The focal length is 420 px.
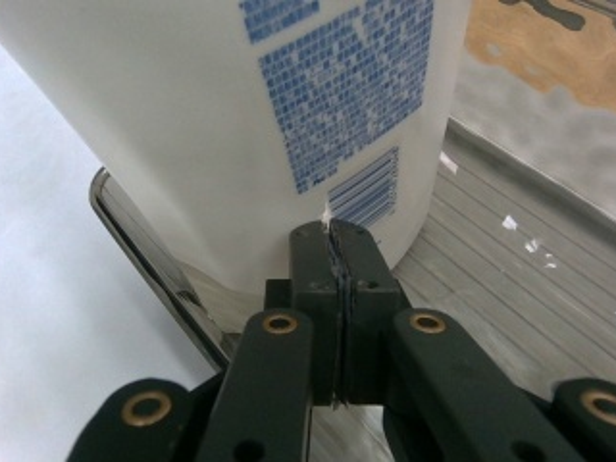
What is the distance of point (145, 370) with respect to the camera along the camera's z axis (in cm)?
16.5

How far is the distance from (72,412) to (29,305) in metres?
0.06

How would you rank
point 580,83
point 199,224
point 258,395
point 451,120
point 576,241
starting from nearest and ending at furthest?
point 258,395, point 199,224, point 580,83, point 576,241, point 451,120

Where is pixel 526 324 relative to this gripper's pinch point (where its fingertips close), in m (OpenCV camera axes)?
(0.077, 0.028, 0.046)

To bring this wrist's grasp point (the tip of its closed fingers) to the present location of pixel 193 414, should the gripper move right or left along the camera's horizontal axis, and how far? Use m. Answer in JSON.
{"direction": "left", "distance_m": 0.020}

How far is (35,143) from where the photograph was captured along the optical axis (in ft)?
0.77

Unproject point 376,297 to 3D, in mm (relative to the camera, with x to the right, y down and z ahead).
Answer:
(12, 12, 78)

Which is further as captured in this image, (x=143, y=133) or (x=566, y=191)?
(x=566, y=191)

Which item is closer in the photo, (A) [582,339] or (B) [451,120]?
(A) [582,339]

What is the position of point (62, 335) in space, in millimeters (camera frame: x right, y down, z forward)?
(-106, 45, 175)

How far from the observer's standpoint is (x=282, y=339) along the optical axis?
2.63 inches

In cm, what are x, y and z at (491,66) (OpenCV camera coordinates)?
(7.5, -6.8, 17.4)

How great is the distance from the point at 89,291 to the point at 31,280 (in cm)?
3.2

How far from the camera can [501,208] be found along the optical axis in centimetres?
18.3

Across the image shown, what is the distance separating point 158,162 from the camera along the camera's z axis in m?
0.07

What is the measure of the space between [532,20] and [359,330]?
13.6 cm

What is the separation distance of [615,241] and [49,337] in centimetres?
23.8

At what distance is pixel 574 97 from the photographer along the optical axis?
0.512ft

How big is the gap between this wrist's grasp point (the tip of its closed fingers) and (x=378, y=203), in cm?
2.2

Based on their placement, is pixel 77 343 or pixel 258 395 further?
pixel 77 343

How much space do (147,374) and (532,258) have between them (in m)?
0.16

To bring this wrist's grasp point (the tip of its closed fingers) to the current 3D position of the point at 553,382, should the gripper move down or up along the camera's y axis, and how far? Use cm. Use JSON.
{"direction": "down", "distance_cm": 4.6}

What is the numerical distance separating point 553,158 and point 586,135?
1.9cm

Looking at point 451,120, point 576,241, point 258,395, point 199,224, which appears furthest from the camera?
point 451,120

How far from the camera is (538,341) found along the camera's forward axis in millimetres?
155

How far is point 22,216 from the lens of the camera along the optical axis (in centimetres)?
20.9

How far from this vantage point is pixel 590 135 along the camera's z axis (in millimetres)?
161
